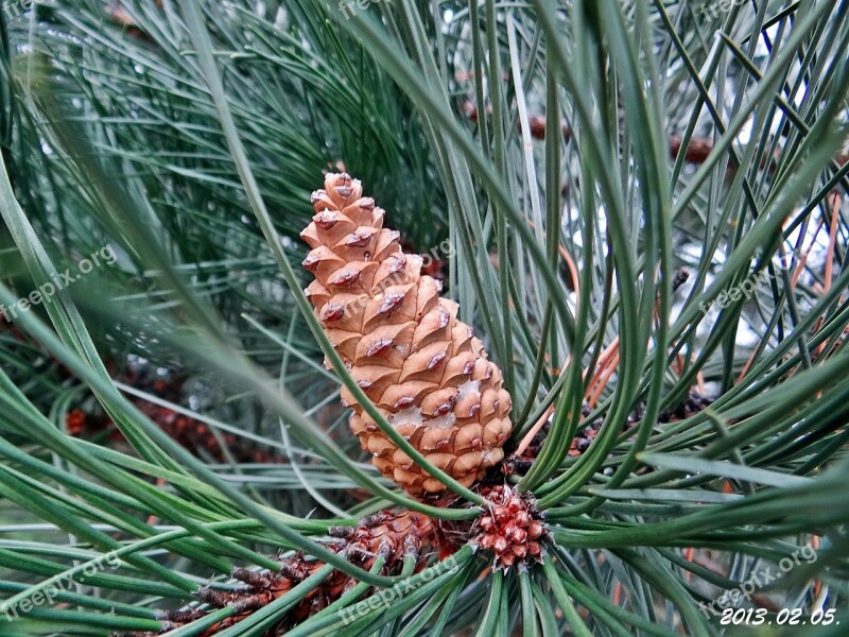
The reddish bud cluster — depth?
A. 20.0cm
B. 41.9cm
Answer:
A. 20.0cm
How distant is the brown pine cone @ (403, 345) from the reddish bud cluster @ (510, 528)?
A. 4.7cm
B. 9.6cm
Answer:
A. 4.7cm
Estimate depth: the brown pine cone @ (403, 345).
A. 20.5cm
B. 9.1cm
C. 13.7cm
Answer:
A. 20.5cm
The spot at (390, 287) — depth?
A. 13.0cm
B. 20.5cm
Answer:
B. 20.5cm
At what distance from the camera does the spot at (453, 536) appear?
A. 72.3cm
B. 21.2cm
C. 39.2cm
D. 11.5cm
Answer:
B. 21.2cm
The spot at (474, 382) is how far from the spot at (525, 501)?
A. 5.8cm
B. 2.9cm
Answer:
B. 2.9cm
What's the depth to the spot at (474, 382)?
A. 21.0cm
B. 40.4cm
Answer:
A. 21.0cm
Guess how far the spot at (525, 501) is from the lens.
A. 10.9cm
B. 20.5cm
C. 3.1cm
D. 5.8cm
Answer:
B. 20.5cm
